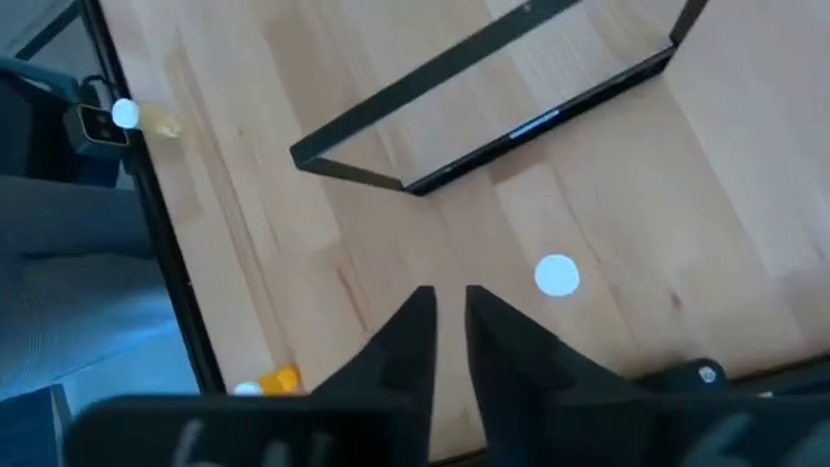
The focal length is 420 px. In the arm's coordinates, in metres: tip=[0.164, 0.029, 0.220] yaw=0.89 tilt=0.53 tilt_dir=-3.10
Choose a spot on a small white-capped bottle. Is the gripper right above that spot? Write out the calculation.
Small white-capped bottle: at (558, 275)
Spot straight below the gripper: (534, 264)
Error right in the image ≈ 0.017 m
Error up in the image ≈ -0.008 m
Image right, in the arm's axes = (cos(yaw), sin(yaw)) = (cos(0.89), sin(0.89)) = (0.629, 0.777)
Image up, in the arm's axes = (-sin(yaw), cos(yaw)) = (-0.777, 0.629)
Move = error right · image right + error up · image up = 0.017 · (0.629, 0.777) + (-0.008) · (-0.777, 0.629) = (0.017, 0.008) m
Goal = tip + move = (0.164, 0.029) + (0.017, 0.008) = (0.181, 0.037) m
Distance to move = √(0.017² + 0.008²) = 0.019 m
Lined up (within 0.02 m)? 0.019 < 0.02, so yes
